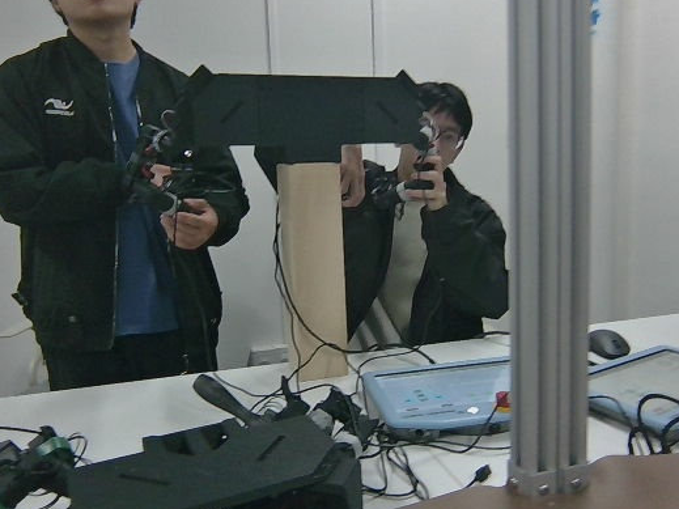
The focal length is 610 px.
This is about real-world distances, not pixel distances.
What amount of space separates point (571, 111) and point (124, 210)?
3.389 ft

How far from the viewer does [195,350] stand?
1.405m

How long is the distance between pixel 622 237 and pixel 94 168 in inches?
83.55

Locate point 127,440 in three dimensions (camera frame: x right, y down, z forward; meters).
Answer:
(-0.309, 0.271, 0.893)

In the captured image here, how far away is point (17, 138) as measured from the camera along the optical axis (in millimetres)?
1176

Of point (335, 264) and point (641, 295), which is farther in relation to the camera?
point (641, 295)

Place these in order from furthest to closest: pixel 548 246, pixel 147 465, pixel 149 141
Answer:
pixel 149 141, pixel 147 465, pixel 548 246

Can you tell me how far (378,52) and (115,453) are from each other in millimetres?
1991

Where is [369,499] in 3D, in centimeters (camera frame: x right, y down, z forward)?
(3.6, 29.3, 73.0)

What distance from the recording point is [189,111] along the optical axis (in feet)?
3.217

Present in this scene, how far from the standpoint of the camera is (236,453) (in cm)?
58.6

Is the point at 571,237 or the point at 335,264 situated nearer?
the point at 571,237

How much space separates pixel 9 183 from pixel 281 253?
0.543 m

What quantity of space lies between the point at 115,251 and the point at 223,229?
0.745ft

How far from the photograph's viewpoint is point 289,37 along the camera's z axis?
234.7 centimetres

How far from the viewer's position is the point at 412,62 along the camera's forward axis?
8.223 feet

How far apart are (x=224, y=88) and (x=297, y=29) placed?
149.0 cm

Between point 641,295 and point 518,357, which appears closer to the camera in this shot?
point 518,357

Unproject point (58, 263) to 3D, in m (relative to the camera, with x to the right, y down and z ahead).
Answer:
(-0.579, 0.019, 1.260)

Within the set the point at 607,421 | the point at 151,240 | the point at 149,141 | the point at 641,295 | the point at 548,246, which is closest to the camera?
the point at 548,246

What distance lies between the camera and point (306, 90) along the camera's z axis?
3.374 ft

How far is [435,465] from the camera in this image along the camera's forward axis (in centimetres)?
79.8

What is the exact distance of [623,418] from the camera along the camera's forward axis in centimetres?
88.0
